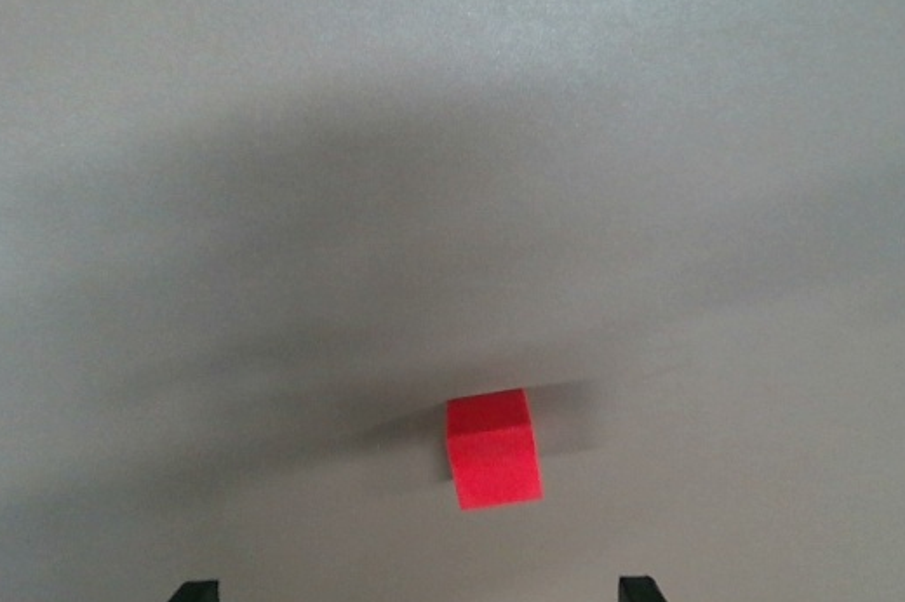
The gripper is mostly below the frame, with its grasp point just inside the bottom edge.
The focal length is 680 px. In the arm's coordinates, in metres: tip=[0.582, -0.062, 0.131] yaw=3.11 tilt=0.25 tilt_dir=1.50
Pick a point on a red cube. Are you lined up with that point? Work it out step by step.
Red cube: at (491, 446)
Going straight down, the gripper lands at: (439, 364)
Error right in the image ≈ 0.022 m
Error up in the image ≈ -0.023 m
Image right, in the arm's axes = (cos(yaw), sin(yaw)) = (cos(3.11), sin(3.11)) = (-1.000, 0.032)
Image up, in the arm's axes = (-sin(yaw), cos(yaw)) = (-0.032, -1.000)
Move = error right · image right + error up · image up = 0.022 · (-1.000, 0.032) + (-0.023) · (-0.032, -1.000) = (-0.021, 0.024) m
New position = tip + move = (0.582, -0.062) + (-0.021, 0.024) = (0.561, -0.038) m
Length of the move = √((-0.021)² + 0.024²) = 0.032 m
Lined up (within 0.02 m)? 0.032 ≥ 0.02, so no
